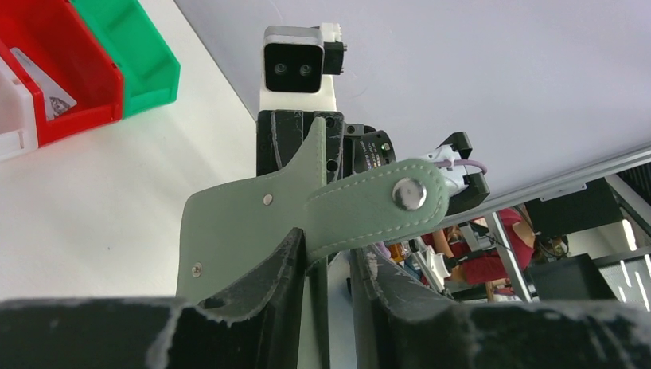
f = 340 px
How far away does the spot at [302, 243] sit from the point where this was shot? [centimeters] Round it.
12 centimeters
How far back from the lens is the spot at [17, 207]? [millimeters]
375 millimeters
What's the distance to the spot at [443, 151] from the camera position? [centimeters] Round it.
45 centimeters
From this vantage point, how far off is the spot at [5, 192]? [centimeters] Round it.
37 centimeters
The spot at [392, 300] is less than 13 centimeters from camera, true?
yes
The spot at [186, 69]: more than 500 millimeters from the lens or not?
yes
